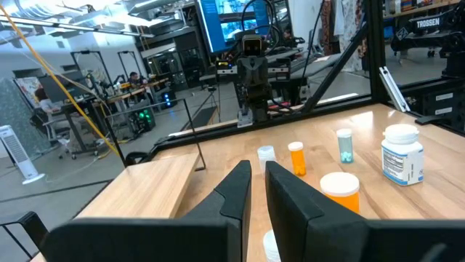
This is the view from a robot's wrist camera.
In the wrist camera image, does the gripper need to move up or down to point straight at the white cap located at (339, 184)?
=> To point straight at the white cap located at (339, 184), the robot's hand shifts in its camera picture down.
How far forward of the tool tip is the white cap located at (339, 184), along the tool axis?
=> The axial distance from the jaws to the white cap located at (339, 184) is 149mm.
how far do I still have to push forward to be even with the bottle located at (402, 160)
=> The remaining forward travel before the fingers are even with the bottle located at (402, 160) is 208mm.
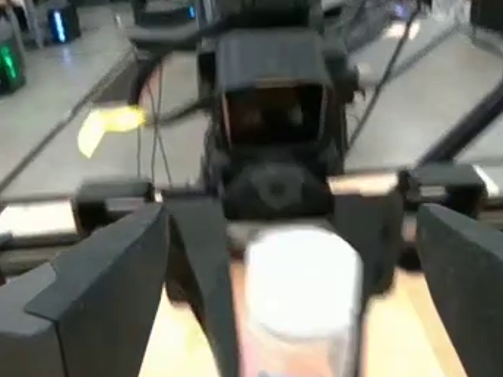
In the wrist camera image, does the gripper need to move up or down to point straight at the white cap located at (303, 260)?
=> To point straight at the white cap located at (303, 260), the robot's hand shifts in its camera picture down.
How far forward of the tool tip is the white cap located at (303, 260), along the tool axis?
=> The axial distance from the jaws to the white cap located at (303, 260) is 19mm.
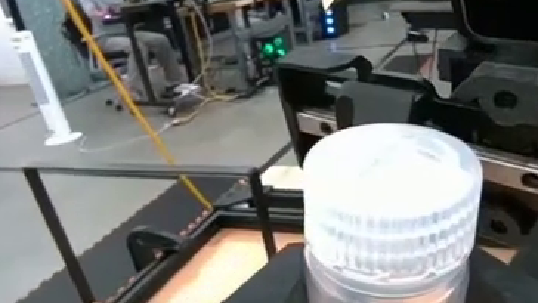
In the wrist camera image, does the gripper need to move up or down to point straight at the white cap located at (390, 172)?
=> To point straight at the white cap located at (390, 172), the robot's hand shifts in its camera picture up.
